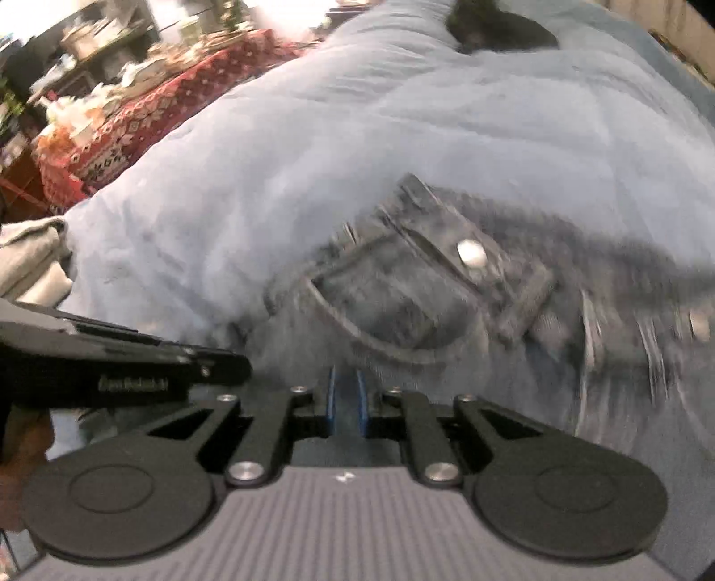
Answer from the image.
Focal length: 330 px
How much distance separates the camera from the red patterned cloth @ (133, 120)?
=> 0.778 metres.
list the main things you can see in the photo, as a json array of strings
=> ["dark denim garment", "light blue bedding", "red patterned cloth", "cluttered table", "folded beige fabric", "dark object on the bedding", "black gripper", "part of a hand"]
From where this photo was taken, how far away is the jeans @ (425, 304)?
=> 0.178 metres.
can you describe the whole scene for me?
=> a black and grey gripper is pointed at a dark denim garment lying on puffy light blue bedding. behind it on the left there's a cluttered table with a red patterned cloth, and a dark shape sits on the far part of the bedding. some folded beige fabric and part of a hand show at the left edge.
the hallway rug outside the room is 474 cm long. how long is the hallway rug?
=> the hallway rug is 474 cm long.
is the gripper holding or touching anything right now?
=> it doesn't look like it's holding anything; its jaws are open with the dark denim just beyond them.
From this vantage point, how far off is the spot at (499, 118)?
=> 0.294 metres.
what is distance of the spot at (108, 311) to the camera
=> 0.210 metres.
